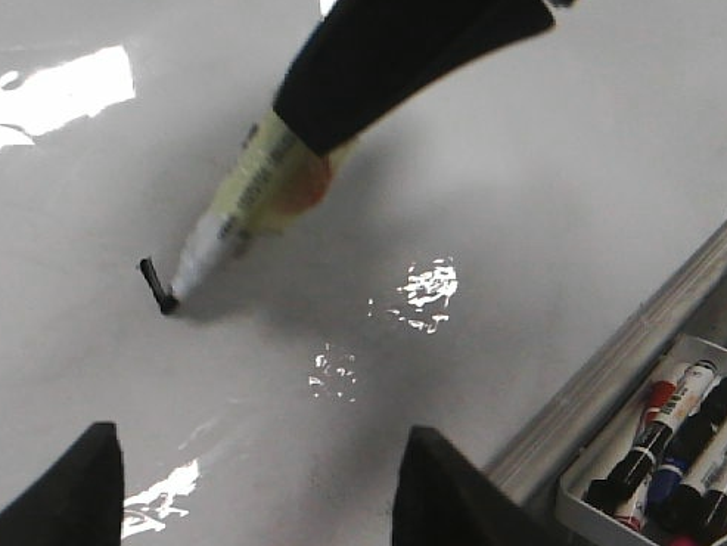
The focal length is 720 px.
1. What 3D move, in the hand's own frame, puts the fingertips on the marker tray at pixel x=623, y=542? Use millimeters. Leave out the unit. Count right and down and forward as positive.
(213, 226, 244)
